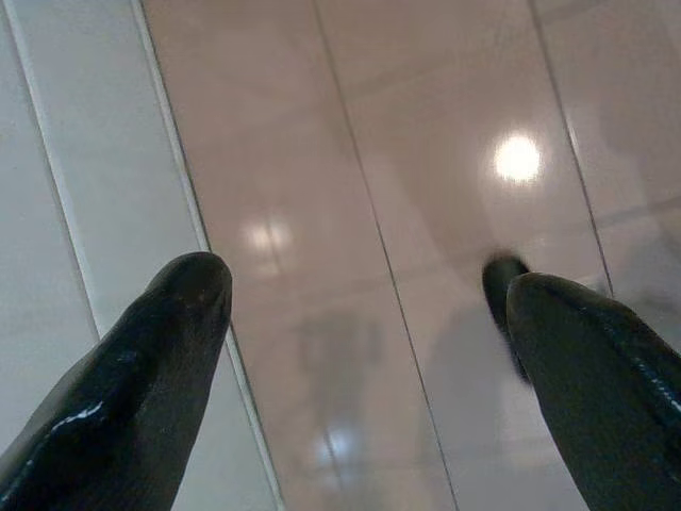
> the depth at pixel (45,250)? Roughly is fine. Tell me briefly.
Along the camera's viewing axis, pixel (45,250) is 18 inches out.
> the depth at pixel (170,161)? Roughly is fine. Tell me briefly.
Along the camera's viewing axis, pixel (170,161) is 28 inches out.
> the depth at pixel (377,195)? Roughly is fine. Tell me briefly.
Along the camera's viewing axis, pixel (377,195) is 26 inches out.
> the depth at pixel (84,87)? Roughly is fine. Tell me briefly.
Along the camera's viewing axis, pixel (84,87) is 22 inches out.
